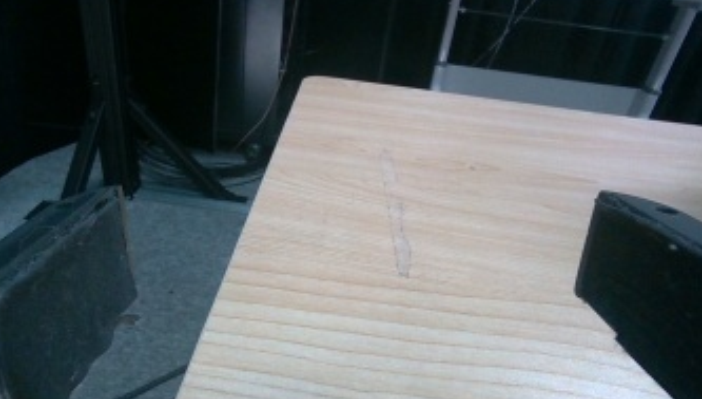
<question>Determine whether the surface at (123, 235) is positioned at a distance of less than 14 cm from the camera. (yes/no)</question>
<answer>yes</answer>
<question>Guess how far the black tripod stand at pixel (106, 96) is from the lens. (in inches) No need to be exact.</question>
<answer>40</answer>
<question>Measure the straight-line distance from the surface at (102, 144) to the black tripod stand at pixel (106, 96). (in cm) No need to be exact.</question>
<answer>13</answer>
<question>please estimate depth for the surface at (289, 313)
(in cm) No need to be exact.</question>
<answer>19</answer>
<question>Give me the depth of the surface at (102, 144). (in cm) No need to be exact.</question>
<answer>108</answer>
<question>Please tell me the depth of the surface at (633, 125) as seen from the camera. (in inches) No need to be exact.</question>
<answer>19</answer>
